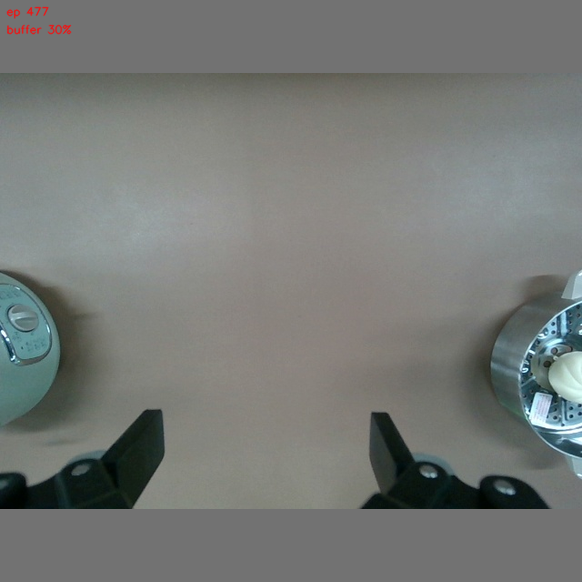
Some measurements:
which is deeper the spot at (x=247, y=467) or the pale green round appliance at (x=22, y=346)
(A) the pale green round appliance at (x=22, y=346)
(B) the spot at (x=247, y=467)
B
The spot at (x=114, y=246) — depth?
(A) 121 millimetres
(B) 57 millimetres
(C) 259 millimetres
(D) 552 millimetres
D
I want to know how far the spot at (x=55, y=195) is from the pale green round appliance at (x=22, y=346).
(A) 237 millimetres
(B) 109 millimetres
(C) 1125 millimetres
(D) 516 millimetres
A
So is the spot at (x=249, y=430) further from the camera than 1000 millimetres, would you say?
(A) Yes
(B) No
B
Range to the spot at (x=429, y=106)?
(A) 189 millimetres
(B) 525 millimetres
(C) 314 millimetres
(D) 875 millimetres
B
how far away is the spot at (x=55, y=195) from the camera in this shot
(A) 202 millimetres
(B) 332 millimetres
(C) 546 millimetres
C
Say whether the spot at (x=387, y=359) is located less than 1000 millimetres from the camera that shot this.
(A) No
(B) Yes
B
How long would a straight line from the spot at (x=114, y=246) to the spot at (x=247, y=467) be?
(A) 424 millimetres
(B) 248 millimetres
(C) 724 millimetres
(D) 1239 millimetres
A
